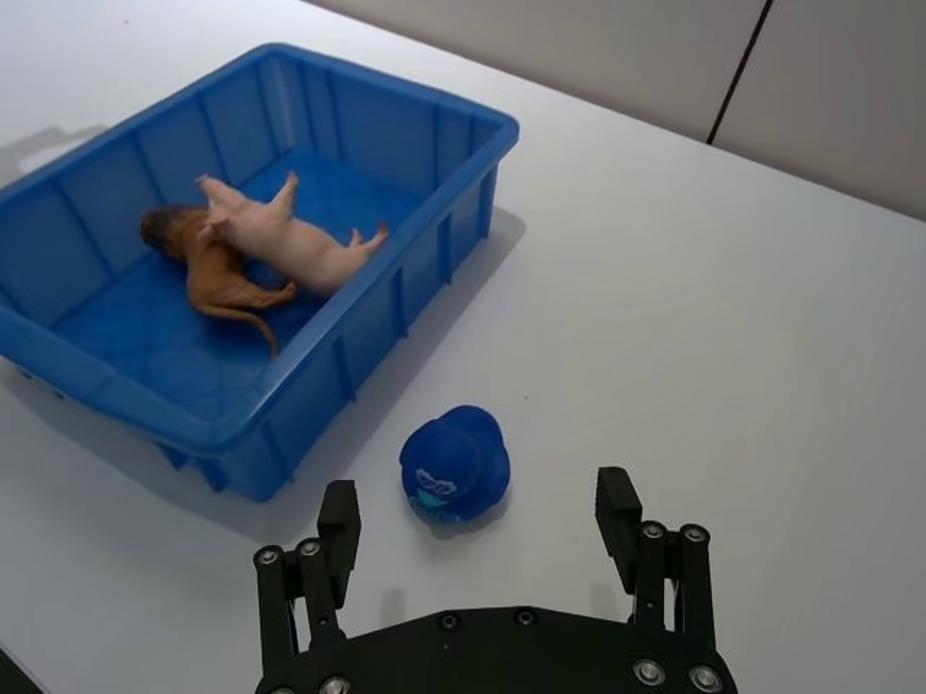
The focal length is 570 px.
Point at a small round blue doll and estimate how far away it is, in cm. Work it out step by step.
Position in the image: (455, 464)
Opposite edges: (405, 493), (503, 444)
Size in pixels = √((503 − 405)² + (493 − 444)²) = 110 px
True size ≈ 4.6 cm
Depth = focal length × true size ÷ size in pixels = 570 × 4.6 ÷ 110 = 23.8 cm
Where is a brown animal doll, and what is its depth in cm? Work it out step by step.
Position in the image: (211, 266)
Opposite edges: (192, 305), (237, 252)
Size in pixels = √((237 − 192)² + (305 − 252)²) = 70 px
True size ≈ 3.5 cm
Depth = focal length × true size ÷ size in pixels = 570 × 3.5 ÷ 70 = 28.5 cm
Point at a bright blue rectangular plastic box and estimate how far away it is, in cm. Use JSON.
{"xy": [476, 136], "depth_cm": 32.4}
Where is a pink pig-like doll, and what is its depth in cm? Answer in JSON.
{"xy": [288, 239], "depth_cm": 27.9}
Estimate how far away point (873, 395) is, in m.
0.297
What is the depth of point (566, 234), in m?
0.365
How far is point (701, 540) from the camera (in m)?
0.148
